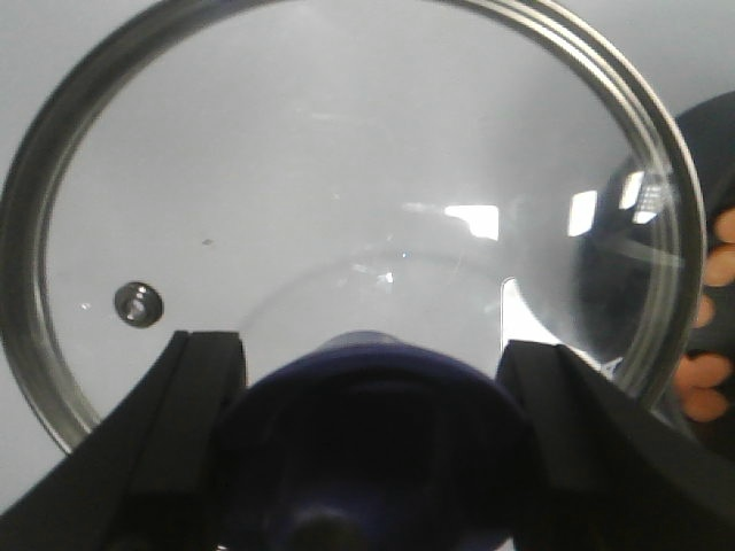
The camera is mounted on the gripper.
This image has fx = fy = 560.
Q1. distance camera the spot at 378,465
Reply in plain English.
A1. Approximately 88mm.

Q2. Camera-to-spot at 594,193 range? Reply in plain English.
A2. Looks like 273mm.

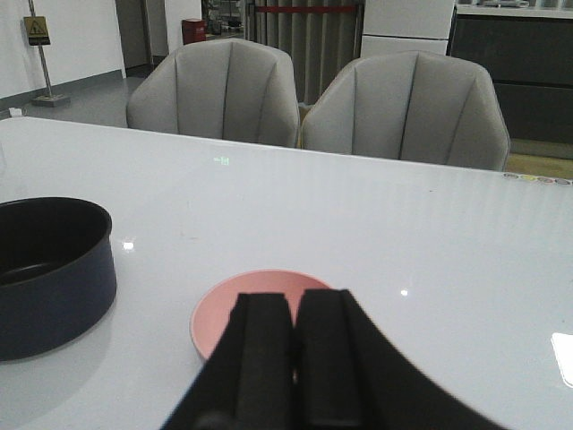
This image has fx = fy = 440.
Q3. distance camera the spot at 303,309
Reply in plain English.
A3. Approximately 106mm.

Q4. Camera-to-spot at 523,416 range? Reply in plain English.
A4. Looks like 364mm.

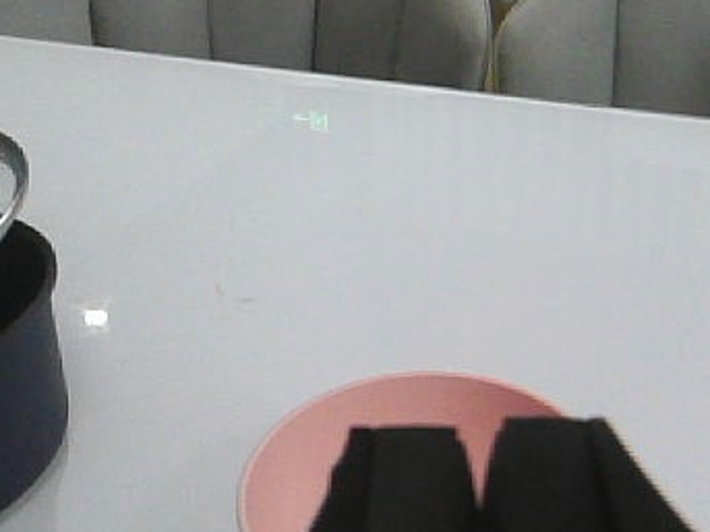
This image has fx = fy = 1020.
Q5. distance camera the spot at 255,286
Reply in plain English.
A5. Approximately 627mm.

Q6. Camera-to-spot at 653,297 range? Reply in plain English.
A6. Looks like 602mm.

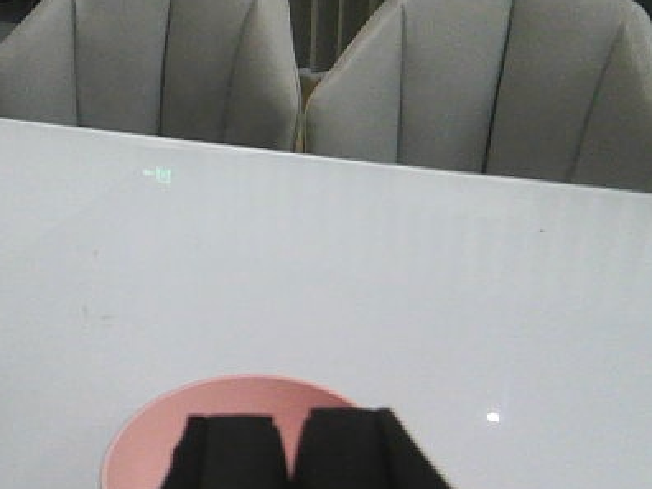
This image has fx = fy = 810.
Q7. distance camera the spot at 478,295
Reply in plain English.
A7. Approximately 654mm.

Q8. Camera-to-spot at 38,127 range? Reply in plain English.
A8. Looks like 984mm.

